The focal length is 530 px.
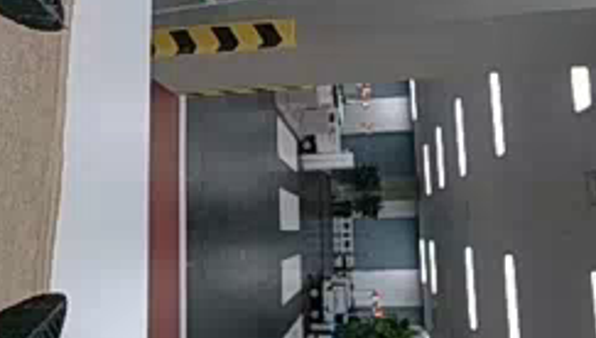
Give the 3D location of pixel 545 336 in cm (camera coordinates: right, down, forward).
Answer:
(231.2, 157.5, 509.7)

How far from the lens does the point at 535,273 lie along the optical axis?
528.2 cm

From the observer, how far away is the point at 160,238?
2.89 m

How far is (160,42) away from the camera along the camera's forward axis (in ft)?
7.56

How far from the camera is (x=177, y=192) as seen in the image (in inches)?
124.75

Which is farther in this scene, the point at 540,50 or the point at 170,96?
the point at 170,96

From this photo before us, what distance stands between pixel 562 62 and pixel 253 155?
3.21 metres

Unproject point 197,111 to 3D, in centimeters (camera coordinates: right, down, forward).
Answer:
(-69.0, -39.3, 359.7)

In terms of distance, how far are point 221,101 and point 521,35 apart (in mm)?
2467

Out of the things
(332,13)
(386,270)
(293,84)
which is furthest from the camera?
(386,270)

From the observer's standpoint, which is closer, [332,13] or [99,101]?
[99,101]

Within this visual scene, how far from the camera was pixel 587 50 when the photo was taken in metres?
2.50

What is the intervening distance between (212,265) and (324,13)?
2205 millimetres

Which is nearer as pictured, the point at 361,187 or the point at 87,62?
the point at 87,62

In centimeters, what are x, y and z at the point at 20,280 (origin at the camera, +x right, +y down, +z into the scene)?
(-19.4, 7.8, 36.4)

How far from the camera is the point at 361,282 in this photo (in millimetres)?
9554

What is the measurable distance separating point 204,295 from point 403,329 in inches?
215.59

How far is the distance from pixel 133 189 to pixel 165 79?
225.6 cm

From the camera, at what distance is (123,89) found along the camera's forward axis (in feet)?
1.83

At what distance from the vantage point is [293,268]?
751.0 centimetres

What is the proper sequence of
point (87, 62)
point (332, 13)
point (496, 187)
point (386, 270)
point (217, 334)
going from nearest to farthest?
point (87, 62) → point (332, 13) → point (217, 334) → point (496, 187) → point (386, 270)

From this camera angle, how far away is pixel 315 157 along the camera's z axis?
8934 mm

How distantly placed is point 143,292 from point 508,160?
6032 mm
